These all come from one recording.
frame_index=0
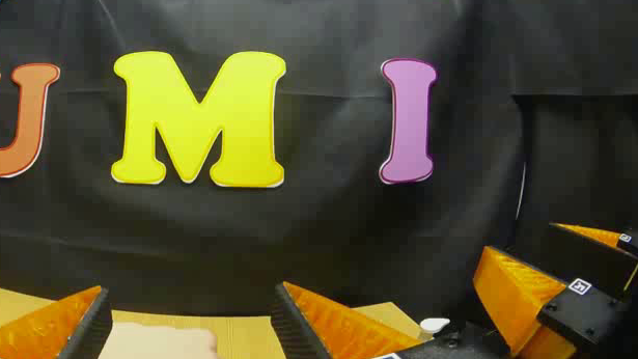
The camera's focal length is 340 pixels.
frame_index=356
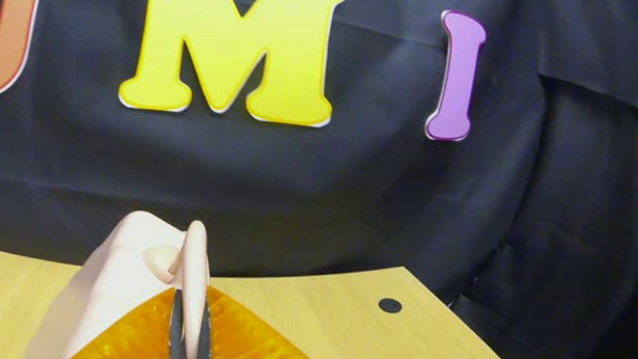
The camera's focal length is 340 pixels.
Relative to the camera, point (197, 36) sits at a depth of 0.403 m.
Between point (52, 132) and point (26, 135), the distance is 0.047 m.
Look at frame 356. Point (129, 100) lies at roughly 0.392 m from the camera.
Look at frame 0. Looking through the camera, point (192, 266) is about 0.559 m away.
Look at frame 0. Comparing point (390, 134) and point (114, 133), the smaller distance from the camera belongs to point (114, 133).
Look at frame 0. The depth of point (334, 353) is 0.096 m.
